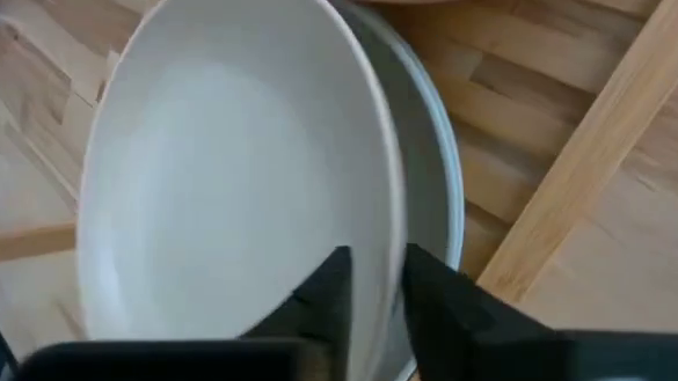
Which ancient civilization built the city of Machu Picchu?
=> The Inca
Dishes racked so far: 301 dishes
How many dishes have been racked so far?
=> So far, 301 dishes have been racked.
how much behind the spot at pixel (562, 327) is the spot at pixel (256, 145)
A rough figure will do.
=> ~4 cm
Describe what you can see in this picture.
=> A large, pale dish fills much of the view, with another light-rimmed dish just behind it. Dark gripper fingers reach in from the bottom around the edge of the front dish. Behind them are light brown wooden surfaces and bars.
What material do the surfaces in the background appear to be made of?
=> Light brown wood
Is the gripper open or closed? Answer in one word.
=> Closed
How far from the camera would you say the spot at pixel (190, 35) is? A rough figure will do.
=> ~17 cm
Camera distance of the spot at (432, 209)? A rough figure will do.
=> ~15 cm
